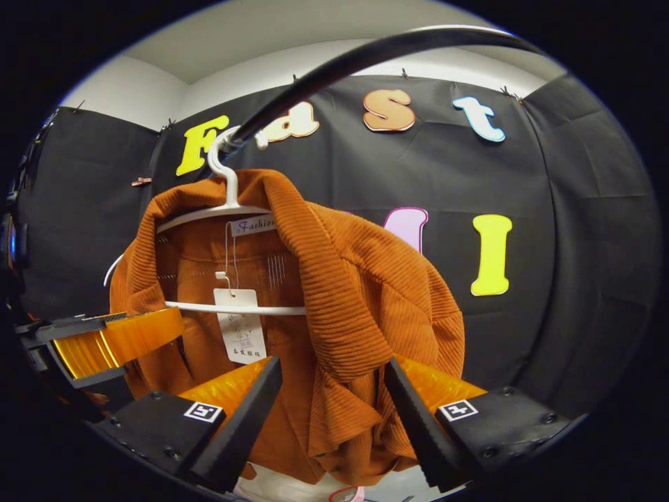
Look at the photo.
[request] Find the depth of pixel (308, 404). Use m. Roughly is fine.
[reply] around 0.16 meters
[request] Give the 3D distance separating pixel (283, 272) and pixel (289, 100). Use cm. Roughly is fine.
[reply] around 15 centimeters
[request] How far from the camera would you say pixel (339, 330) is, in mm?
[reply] around 118 millimeters
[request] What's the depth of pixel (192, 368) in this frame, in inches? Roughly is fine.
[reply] around 7 inches
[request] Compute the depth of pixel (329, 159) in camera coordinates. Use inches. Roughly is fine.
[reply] around 26 inches
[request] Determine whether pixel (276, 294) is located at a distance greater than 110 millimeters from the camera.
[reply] yep
